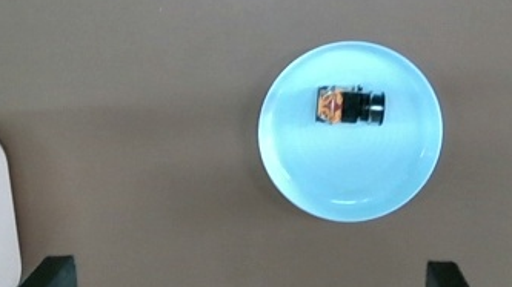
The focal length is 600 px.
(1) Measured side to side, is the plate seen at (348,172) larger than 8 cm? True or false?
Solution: True
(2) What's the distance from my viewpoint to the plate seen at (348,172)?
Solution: 61.5 cm
